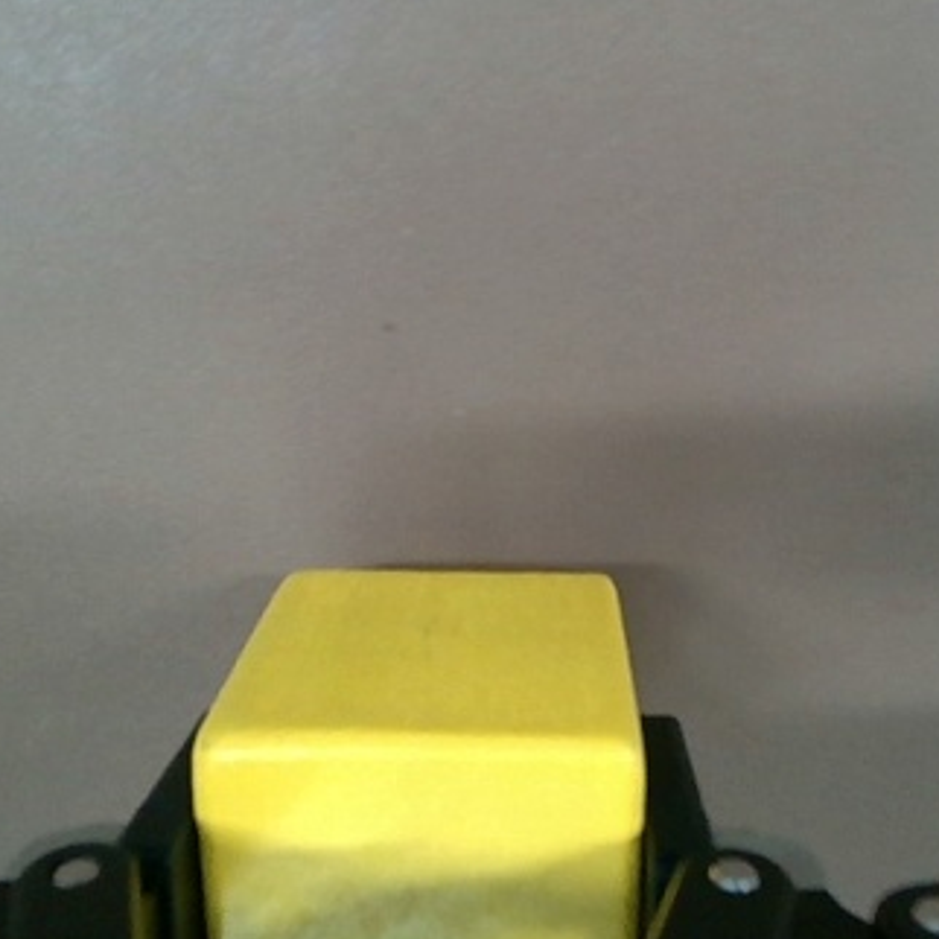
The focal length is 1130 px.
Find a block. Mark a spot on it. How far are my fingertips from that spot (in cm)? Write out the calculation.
Where the fingertips would meet: at (446, 779), depth ≈ 16.4 cm
Block: at (418, 745), depth ≈ 12.7 cm
Forward = object depth - fingertip depth = 12.7 - 16.4 = -3.7 cm
Right of the fingertips ≈ -0.1 cm
Down from the fingertips ≈ -1.7 cm
Straight-line distance = √(forward² + right² + down²) = √((-3.7)² + (-0.1)² + (-1.7)²) = 4.1 cm
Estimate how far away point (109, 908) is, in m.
0.11
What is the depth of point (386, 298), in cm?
17.8
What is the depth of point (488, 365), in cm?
17.9
